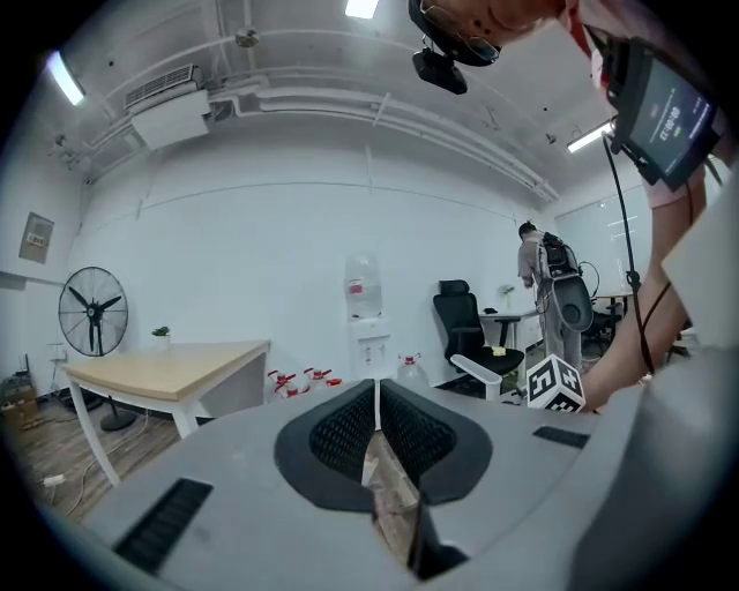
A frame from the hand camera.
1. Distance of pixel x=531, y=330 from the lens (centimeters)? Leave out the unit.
217.5
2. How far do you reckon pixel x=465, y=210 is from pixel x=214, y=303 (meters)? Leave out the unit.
2.805
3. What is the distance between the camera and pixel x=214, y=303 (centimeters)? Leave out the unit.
108.7
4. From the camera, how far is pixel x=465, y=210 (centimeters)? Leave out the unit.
193.7
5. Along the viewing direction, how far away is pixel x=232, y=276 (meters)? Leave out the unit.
1.154
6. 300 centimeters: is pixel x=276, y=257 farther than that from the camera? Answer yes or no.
no
